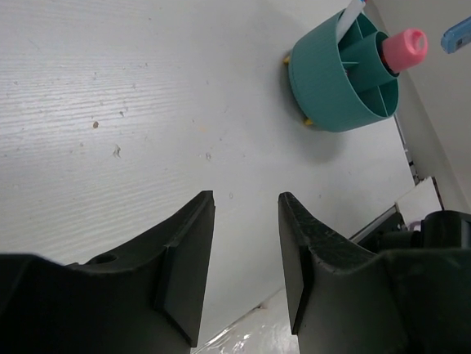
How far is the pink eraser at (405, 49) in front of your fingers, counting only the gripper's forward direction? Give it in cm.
Around 24.0 centimeters
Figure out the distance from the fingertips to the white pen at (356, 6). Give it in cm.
Around 33.8 centimeters
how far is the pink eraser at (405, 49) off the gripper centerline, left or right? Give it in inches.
6.8 inches to the right
